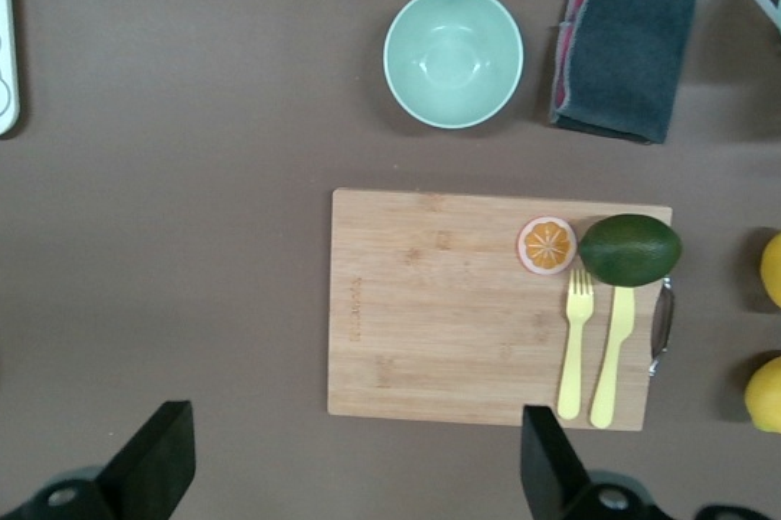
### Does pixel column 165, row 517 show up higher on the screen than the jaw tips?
no

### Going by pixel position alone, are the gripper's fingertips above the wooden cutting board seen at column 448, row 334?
no

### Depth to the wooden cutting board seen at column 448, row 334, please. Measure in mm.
approximately 572 mm

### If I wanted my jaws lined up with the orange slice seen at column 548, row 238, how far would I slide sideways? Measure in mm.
160 mm to the right

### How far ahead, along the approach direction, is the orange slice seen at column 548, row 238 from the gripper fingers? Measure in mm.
approximately 383 mm

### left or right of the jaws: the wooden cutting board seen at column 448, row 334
right

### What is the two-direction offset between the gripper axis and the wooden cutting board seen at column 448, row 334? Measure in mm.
65 mm to the right / 109 mm down

